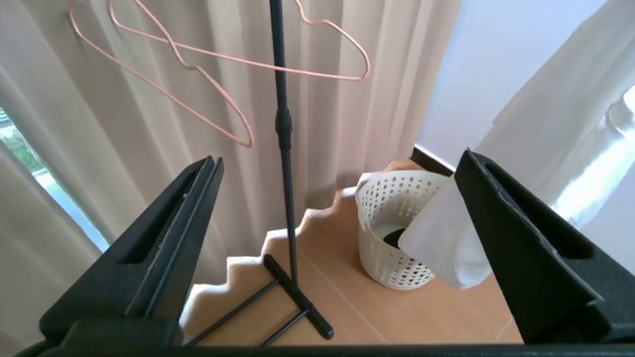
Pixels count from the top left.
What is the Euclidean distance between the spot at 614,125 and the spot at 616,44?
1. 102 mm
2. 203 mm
1
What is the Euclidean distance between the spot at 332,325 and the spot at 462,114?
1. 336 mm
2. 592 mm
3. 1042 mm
3
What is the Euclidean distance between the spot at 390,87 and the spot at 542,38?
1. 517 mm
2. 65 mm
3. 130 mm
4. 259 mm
1
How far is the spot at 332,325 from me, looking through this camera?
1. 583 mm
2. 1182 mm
2
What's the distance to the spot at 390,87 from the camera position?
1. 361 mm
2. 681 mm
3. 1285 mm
3
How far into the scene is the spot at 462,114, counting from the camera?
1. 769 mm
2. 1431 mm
2
